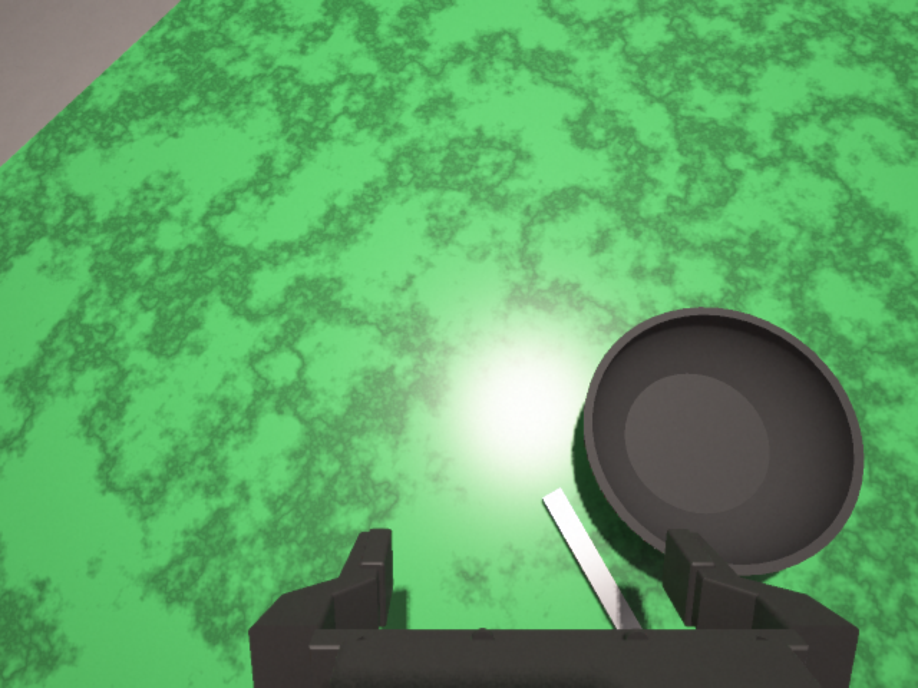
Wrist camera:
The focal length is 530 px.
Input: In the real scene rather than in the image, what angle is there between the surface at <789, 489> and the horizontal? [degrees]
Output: 42
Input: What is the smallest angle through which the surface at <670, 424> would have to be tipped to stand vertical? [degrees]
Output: 90
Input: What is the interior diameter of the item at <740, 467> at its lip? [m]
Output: 0.10
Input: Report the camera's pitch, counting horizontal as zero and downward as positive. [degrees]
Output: 70
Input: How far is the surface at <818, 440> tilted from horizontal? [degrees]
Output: 55
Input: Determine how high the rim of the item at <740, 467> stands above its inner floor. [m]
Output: 0.03
